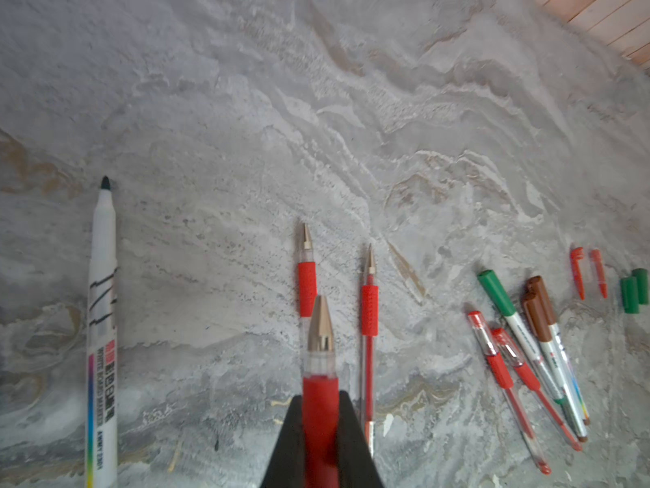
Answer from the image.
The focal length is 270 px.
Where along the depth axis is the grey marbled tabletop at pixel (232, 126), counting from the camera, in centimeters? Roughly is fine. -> 16
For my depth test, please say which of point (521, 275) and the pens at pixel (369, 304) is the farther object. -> point (521, 275)
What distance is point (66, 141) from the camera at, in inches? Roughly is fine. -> 5
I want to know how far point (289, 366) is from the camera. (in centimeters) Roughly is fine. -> 15
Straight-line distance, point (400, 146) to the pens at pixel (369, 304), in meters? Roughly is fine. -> 0.12
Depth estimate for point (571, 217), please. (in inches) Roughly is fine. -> 12
